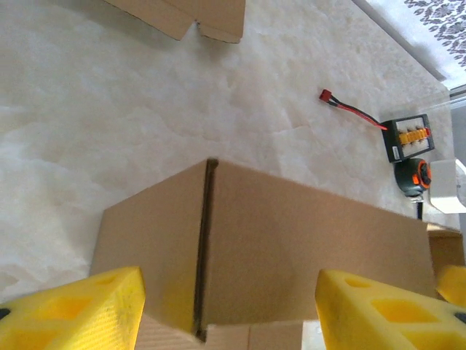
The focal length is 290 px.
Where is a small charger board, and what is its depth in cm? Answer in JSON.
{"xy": [408, 138], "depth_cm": 45.5}
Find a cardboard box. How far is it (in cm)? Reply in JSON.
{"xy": [230, 242], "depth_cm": 8.5}
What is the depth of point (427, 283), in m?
0.152
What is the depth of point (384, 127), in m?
0.444
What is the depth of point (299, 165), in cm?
33.5
